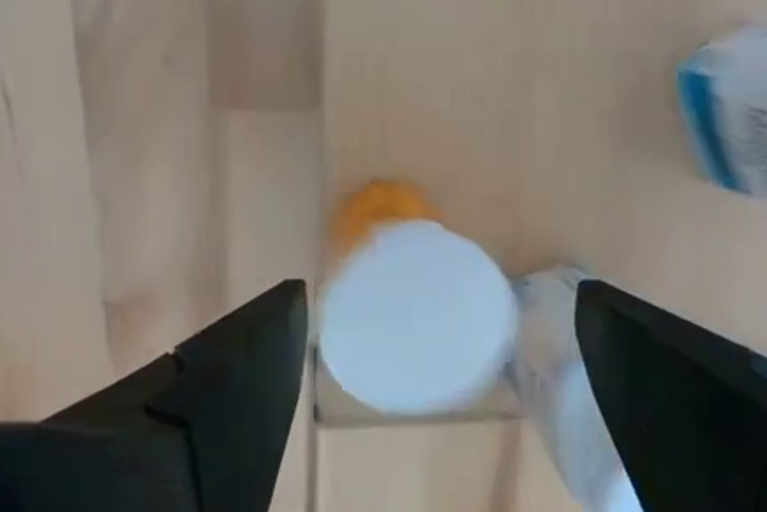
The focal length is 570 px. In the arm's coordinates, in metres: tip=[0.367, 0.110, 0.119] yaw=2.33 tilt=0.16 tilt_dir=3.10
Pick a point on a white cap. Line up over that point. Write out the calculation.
White cap: at (417, 316)
Going straight down, the gripper lands at: (438, 272)
Error right in the image ≈ -0.005 m
Error up in the image ≈ -0.009 m
Image right, in the arm's axes = (cos(yaw), sin(yaw)) = (cos(2.33), sin(2.33)) = (-0.688, 0.725)
Image up, in the arm's axes = (-sin(yaw), cos(yaw)) = (-0.725, -0.688)
Move = error right * image right + error up * image up = -0.005 * (-0.688, 0.725) + (-0.009) * (-0.725, -0.688) = (0.010, 0.003) m
New position = tip + move = (0.367, 0.110) + (0.010, 0.003) = (0.377, 0.113) m
Length of the move = sqrt(0.010^2 + 0.003^2) = 0.010 m
Lined up before the move (within 0.02 m)? 0.010 < 0.02, so yes
